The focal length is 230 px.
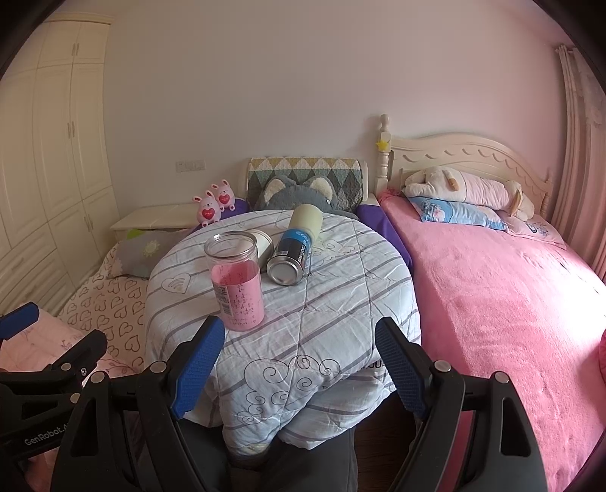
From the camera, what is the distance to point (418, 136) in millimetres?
1188

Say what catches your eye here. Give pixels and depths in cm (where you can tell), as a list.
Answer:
- clear jar (235, 279)
- striped quilt (303, 340): 30.7 cm
- pink bed (492, 295): 55.5 cm
- cup (293, 247): 41.7 cm
- white cylinder (263, 242)

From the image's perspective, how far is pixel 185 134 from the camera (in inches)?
52.77

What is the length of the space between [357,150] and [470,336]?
122.3 centimetres

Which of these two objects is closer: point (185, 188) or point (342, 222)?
point (342, 222)

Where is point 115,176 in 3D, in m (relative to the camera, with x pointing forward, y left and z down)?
(1.532, 1.650, -0.745)

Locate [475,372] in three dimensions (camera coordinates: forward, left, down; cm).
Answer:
(36.6, -39.7, 25.3)

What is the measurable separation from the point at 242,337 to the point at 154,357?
189mm

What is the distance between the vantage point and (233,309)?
0.981 feet

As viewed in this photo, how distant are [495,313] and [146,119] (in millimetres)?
2277

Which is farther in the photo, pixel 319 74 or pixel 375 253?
pixel 319 74

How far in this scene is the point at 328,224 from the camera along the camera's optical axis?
2.069 ft

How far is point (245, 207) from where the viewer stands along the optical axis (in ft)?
4.103

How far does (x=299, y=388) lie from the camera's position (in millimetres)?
278

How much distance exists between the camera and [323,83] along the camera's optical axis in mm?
1103

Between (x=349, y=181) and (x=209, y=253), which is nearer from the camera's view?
(x=209, y=253)

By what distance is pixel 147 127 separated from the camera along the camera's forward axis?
4.289 feet

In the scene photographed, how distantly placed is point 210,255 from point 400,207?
1167mm
